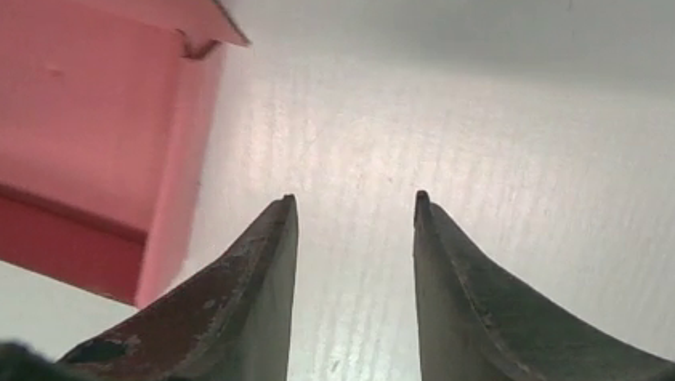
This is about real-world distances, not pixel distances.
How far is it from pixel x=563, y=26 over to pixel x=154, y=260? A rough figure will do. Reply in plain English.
It's about 138mm.
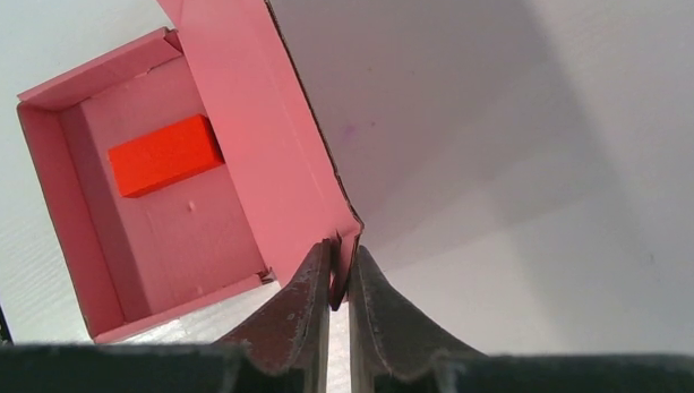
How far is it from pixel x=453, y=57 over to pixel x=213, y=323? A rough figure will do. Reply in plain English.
It's about 169mm.
